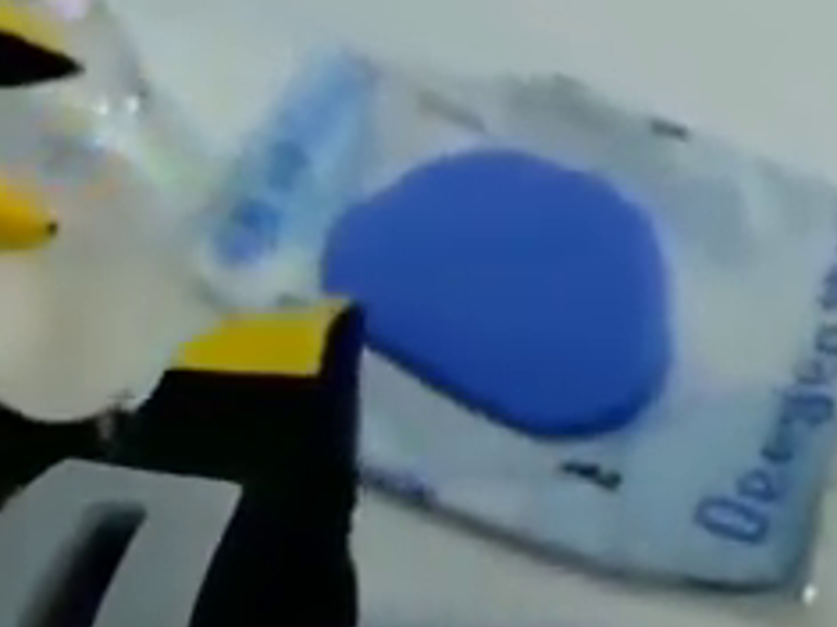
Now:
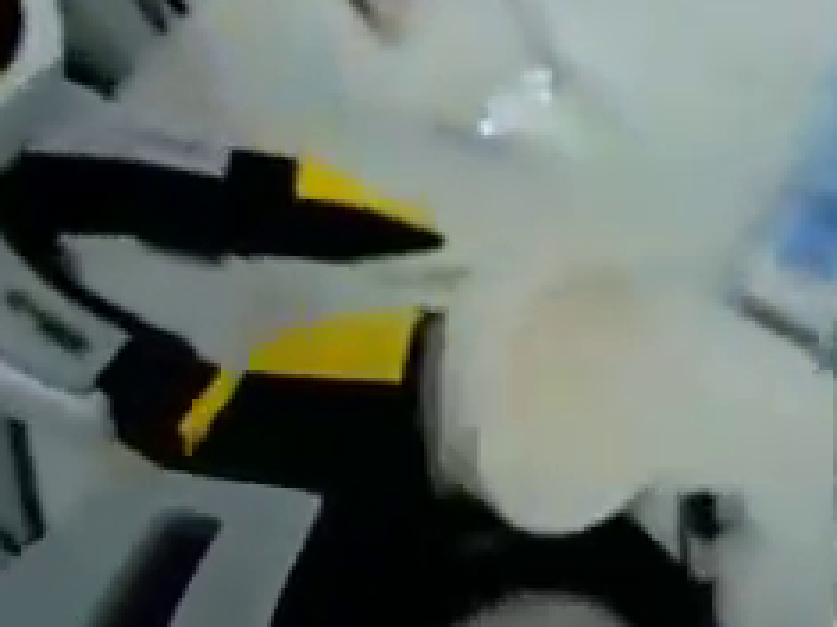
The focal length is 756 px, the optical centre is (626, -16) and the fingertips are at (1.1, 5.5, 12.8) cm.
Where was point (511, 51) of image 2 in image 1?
[111, 76]
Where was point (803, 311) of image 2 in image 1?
[224, 292]
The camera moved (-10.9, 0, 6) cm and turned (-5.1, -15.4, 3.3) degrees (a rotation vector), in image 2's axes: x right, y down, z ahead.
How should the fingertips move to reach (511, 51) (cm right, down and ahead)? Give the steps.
In image 1: (111, 76)
Lens distortion: too large to triangulate
Depth ≈ 27.6 cm
Right of the camera = (x - centre x) · depth / focal length = (511 - 626) · 27.6 / 756 = -4.2 cm
Down from the camera = (y - centre y) · depth / focal length = (51 - (-16)) · 27.6 / 756 = 2.4 cm
Offset = (right, down, depth) - fingertips = (-4.2, 2.4, 27.6) - (1.1, 5.5, 12.8) = (-5.3, -3.1, 14.8) cm
Is that point where the fingertips would close? no
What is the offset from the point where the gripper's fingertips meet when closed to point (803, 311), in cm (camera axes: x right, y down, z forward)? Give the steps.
In image 1: (224, 292)
Lens distortion: too large to triangulate
Depth ≈ 17.5 cm
Right of the camera ≈ 4.5 cm
Down from the camera ≈ 8.3 cm
Offset = (right, down, depth) - fingertips = (4.5, 8.3, 17.5) - (1.1, 5.5, 12.8) = (3.4, 2.8, 4.7) cm
Is that point where the fingertips would close? no
